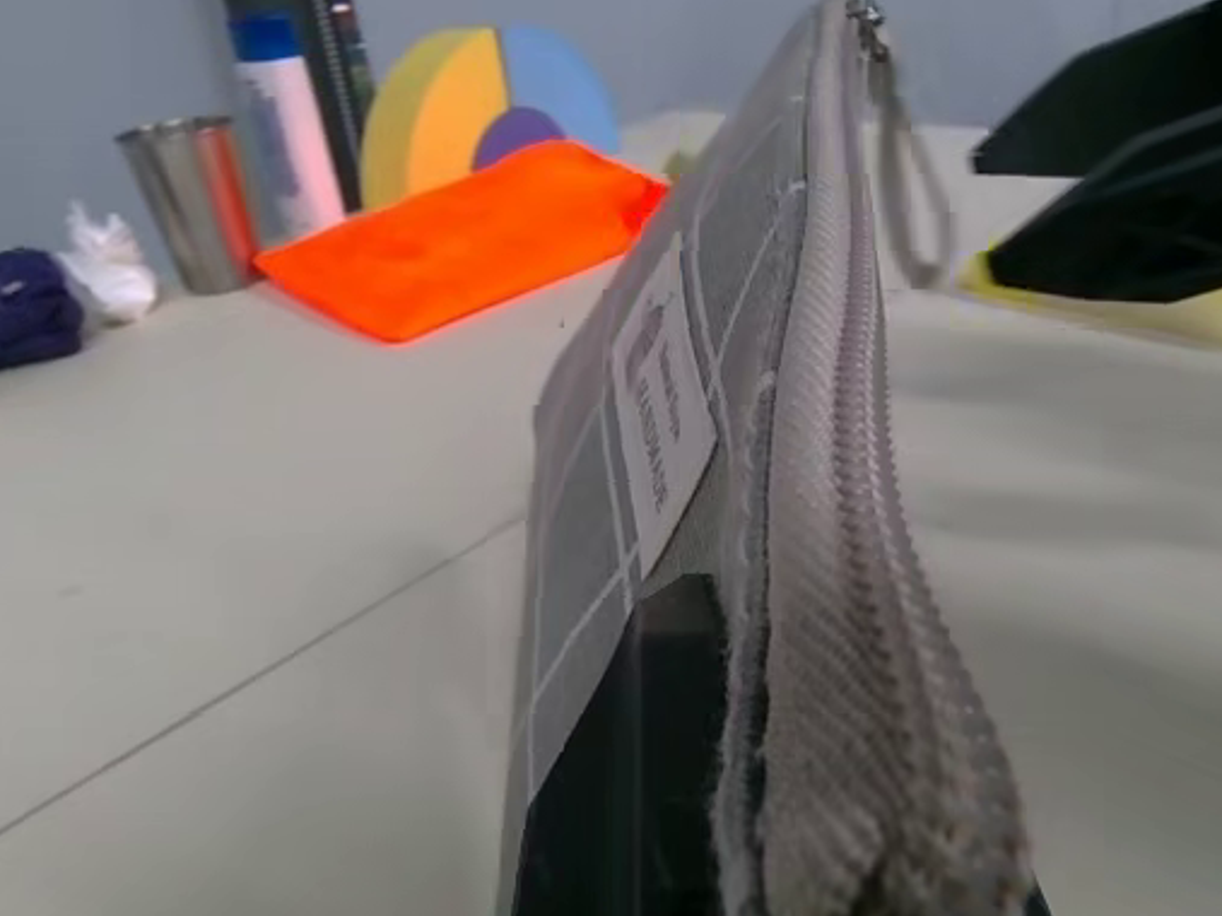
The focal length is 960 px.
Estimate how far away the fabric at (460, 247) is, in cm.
53.1
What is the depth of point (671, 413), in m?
0.13
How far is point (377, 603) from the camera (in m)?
0.26
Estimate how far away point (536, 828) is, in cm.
6.8
